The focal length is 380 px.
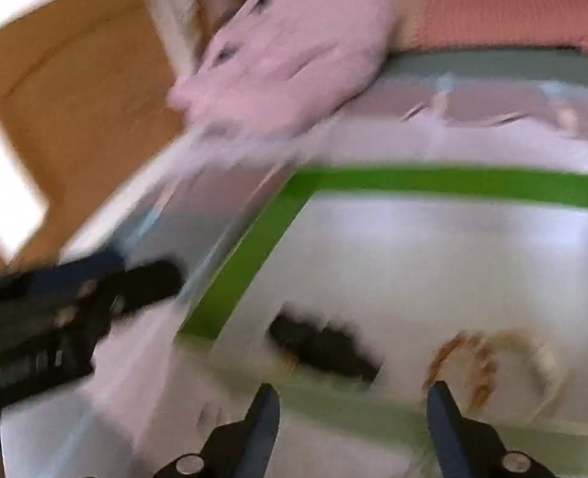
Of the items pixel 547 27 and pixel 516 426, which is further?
pixel 547 27

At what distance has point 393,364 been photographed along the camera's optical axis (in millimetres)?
238

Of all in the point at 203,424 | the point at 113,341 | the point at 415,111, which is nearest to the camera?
the point at 203,424

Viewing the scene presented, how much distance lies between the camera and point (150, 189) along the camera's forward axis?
2.233 feet

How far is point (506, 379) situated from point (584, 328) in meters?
0.072

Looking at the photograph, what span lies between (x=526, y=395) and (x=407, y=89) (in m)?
0.583

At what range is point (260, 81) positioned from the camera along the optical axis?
0.648m

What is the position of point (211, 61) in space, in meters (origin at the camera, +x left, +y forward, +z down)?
(0.182, 0.716, -0.372)

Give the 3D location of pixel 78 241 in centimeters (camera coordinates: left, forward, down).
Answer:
(38.6, 59.4, -1.0)

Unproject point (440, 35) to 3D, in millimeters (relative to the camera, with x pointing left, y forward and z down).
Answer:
(-337, 800, -527)

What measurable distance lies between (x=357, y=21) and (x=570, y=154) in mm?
544

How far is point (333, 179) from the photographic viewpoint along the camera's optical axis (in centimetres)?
33.9

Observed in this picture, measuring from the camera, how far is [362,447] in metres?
0.201

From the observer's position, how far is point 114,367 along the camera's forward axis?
13.45 inches

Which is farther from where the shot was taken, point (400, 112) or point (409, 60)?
point (409, 60)

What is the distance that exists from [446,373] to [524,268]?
112 millimetres

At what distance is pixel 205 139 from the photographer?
0.784m

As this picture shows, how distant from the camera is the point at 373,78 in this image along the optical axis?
715 millimetres

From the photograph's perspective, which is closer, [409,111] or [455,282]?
[455,282]

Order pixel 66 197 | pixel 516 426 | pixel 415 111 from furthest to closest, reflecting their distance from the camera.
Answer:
pixel 66 197 → pixel 415 111 → pixel 516 426

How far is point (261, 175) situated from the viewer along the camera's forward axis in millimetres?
534

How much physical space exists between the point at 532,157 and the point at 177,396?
433 millimetres

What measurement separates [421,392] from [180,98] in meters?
0.649
